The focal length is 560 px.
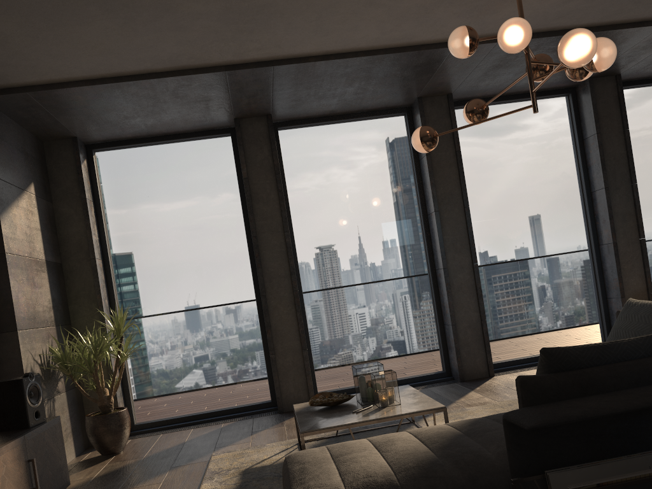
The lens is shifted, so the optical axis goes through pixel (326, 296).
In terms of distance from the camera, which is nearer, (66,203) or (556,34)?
(556,34)

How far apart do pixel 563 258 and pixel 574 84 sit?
6.34 feet

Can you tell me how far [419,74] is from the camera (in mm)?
5223

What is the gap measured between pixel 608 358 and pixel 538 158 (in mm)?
4580

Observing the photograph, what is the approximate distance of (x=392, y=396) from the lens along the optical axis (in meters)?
3.76

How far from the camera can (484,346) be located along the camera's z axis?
19.5 ft

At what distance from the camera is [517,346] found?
20.5 ft

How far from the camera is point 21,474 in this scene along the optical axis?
3.32 metres

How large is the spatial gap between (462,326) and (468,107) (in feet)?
8.14

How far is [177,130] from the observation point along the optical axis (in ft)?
18.9

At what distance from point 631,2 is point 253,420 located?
4866 mm

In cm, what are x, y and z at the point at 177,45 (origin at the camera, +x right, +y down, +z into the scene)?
(-107, -180, 405)

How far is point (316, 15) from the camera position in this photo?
3.92 metres

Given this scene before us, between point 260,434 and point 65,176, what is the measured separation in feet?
10.3

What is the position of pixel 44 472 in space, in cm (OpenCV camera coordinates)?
(-182, 114, 364)

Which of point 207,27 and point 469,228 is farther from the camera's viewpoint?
point 469,228

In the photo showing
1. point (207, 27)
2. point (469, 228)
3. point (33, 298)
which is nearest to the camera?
point (207, 27)

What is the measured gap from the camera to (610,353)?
228 centimetres

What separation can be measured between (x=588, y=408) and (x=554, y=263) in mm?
4650

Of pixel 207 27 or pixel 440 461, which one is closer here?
pixel 440 461

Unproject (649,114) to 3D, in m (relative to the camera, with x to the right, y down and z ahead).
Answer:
(3.72, -2.08, 6.46)

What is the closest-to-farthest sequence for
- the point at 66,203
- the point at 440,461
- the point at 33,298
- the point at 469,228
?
the point at 440,461 → the point at 33,298 → the point at 66,203 → the point at 469,228

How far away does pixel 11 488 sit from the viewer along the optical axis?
3183mm
